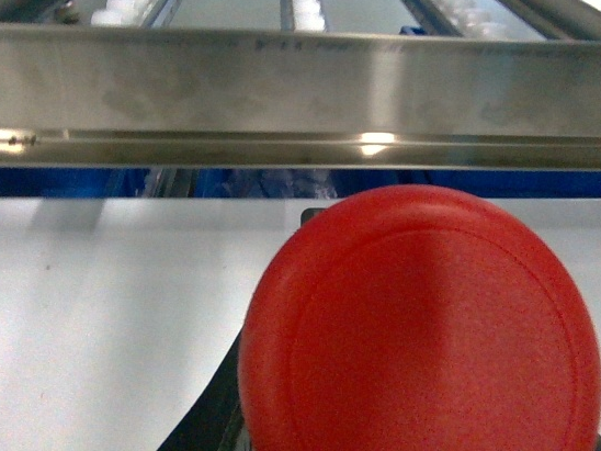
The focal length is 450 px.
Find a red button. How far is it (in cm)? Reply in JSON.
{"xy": [415, 322], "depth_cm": 6.1}
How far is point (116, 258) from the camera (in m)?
0.359
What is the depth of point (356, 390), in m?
0.061
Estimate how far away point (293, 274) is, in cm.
6.3
